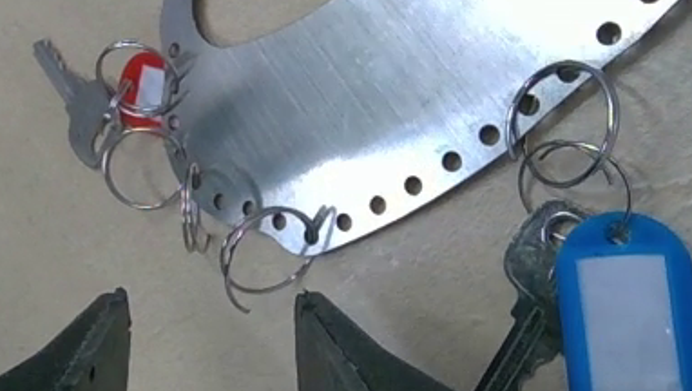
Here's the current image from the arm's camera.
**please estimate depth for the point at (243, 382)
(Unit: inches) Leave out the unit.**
7.8

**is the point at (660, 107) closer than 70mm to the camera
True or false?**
False.

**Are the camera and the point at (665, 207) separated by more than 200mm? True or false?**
False.

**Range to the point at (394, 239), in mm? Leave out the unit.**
176

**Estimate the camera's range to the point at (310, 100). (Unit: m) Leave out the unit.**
0.187

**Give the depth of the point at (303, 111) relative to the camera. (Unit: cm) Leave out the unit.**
18.7

